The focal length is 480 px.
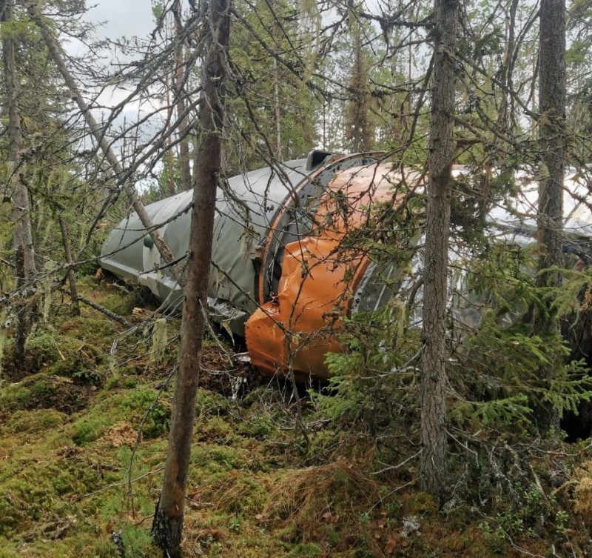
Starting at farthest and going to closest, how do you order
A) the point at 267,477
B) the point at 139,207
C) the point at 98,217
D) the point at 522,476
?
the point at 139,207 > the point at 267,477 > the point at 522,476 > the point at 98,217

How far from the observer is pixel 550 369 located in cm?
442

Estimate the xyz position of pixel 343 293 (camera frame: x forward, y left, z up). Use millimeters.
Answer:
(4645, -459, -142)

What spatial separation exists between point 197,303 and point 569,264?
401 centimetres

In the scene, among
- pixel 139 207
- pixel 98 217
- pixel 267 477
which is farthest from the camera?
pixel 139 207

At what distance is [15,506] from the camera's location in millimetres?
4316

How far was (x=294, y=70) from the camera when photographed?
342 centimetres

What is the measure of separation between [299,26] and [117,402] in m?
5.17

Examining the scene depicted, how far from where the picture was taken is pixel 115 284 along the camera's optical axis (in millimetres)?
12828

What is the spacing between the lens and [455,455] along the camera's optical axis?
413cm

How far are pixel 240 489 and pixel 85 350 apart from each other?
4.94 metres

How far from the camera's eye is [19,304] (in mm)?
3139

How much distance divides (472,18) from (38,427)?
6.49m

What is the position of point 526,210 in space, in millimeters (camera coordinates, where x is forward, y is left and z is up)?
(4945, -2362, 705)

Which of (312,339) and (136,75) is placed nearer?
(136,75)

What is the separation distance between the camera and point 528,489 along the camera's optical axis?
3.85 meters

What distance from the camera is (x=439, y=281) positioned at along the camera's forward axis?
3713 mm

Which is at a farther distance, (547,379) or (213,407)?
(213,407)

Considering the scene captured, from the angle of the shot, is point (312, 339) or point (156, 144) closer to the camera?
point (156, 144)

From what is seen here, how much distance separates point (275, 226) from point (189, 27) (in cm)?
395

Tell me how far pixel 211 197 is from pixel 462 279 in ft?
9.66

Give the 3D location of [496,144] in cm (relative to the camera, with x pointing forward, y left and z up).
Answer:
(381, -159, 106)

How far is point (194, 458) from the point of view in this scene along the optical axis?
510 centimetres
